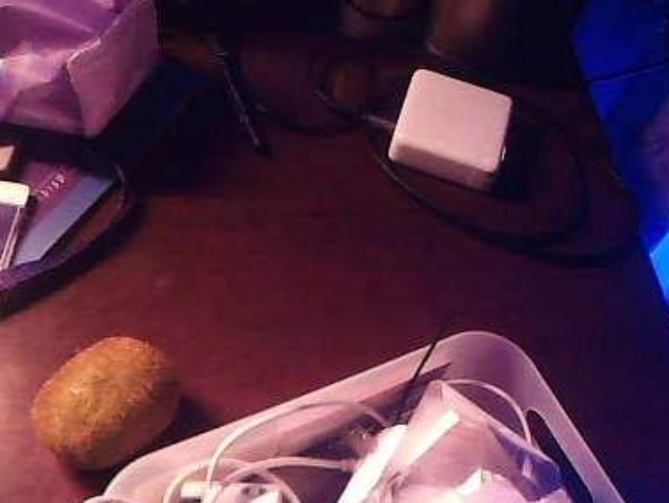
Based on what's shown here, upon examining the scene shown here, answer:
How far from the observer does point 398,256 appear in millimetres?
543

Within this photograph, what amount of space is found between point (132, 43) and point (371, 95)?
19.0 cm

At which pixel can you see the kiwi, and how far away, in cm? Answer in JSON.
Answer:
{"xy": [107, 402], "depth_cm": 40.0}

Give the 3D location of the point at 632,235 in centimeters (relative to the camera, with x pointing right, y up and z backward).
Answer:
(22.0, 1.2, -58.5)

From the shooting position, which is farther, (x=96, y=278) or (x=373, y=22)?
(x=373, y=22)

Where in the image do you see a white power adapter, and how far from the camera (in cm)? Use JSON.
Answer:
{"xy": [449, 130], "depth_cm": 57.9}

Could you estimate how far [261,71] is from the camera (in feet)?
2.041

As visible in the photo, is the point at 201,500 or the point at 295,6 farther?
the point at 295,6

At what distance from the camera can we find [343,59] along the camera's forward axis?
644 mm

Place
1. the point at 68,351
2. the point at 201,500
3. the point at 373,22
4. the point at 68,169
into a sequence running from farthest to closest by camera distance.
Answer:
the point at 373,22 → the point at 68,169 → the point at 68,351 → the point at 201,500

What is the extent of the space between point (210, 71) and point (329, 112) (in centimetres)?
9.2

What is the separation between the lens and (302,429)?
1.307ft

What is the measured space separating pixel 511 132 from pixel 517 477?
1.096 ft

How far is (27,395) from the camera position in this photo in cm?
45.0

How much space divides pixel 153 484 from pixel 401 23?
0.416 meters

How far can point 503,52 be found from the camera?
2.132 feet

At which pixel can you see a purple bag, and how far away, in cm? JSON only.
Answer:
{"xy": [13, 16], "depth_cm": 48.6}

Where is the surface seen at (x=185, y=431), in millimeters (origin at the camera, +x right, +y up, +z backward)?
(-83, -100, -451)

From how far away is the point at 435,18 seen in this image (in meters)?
0.632

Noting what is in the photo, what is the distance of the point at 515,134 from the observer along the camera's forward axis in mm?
624
